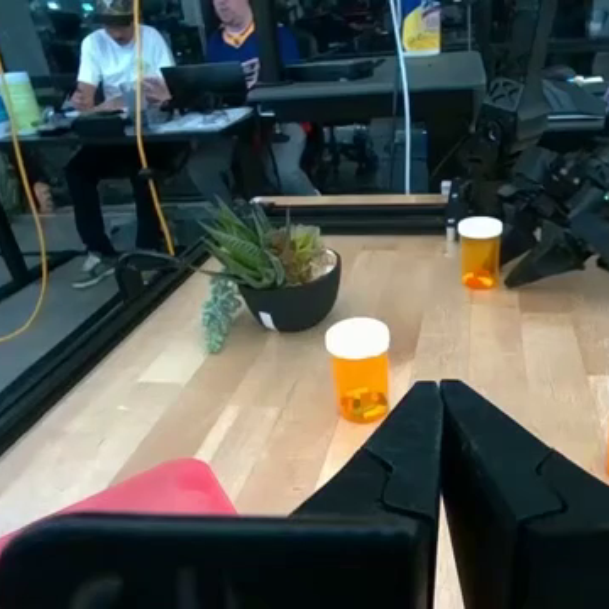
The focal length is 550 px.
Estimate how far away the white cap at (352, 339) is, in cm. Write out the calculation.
Actual size ≈ 4.4 cm
Opposite edges: (325, 339), (388, 339)
Size in the image = 388 - 325 = 63 px
Depth = focal length × actual size / size in the image = 550 × 4.4 / 63 = 38.4 cm
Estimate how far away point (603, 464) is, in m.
0.351
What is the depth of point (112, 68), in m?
2.443
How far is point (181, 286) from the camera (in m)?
0.632
